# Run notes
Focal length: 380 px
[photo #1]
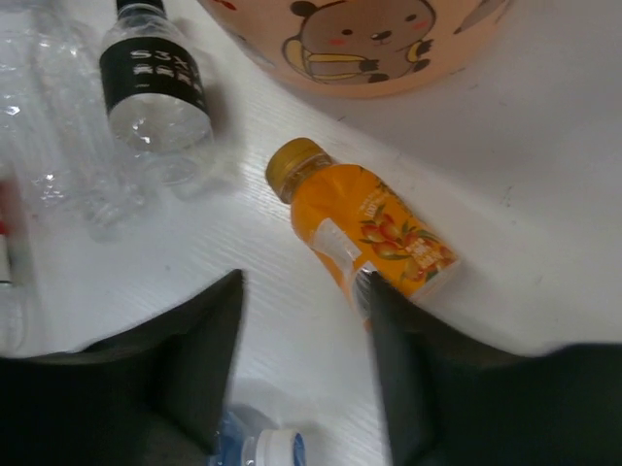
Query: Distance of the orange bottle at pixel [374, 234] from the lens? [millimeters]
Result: ~185 mm
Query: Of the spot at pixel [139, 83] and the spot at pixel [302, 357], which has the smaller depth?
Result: The spot at pixel [139, 83]
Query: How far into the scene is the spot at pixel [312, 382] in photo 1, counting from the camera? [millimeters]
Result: ~247 mm
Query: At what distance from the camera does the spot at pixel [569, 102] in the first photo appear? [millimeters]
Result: ~231 mm
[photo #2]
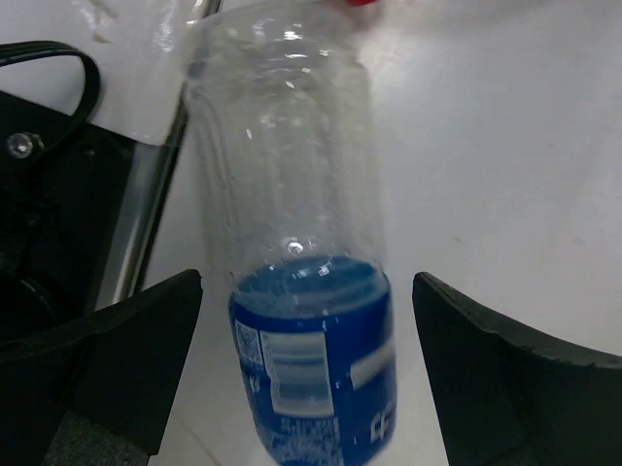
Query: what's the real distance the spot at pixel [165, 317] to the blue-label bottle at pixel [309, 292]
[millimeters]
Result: ~45 mm
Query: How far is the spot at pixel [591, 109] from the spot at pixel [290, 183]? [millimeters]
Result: ~142 mm
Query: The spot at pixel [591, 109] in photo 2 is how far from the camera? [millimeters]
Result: ~173 mm
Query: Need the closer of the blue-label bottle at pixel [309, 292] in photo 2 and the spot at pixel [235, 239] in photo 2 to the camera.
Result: The blue-label bottle at pixel [309, 292] in photo 2
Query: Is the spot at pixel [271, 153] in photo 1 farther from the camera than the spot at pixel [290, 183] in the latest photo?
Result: Yes
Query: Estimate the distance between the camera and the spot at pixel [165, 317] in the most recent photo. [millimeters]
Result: ~115 mm
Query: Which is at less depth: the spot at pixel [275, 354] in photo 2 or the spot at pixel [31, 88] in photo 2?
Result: The spot at pixel [275, 354] in photo 2
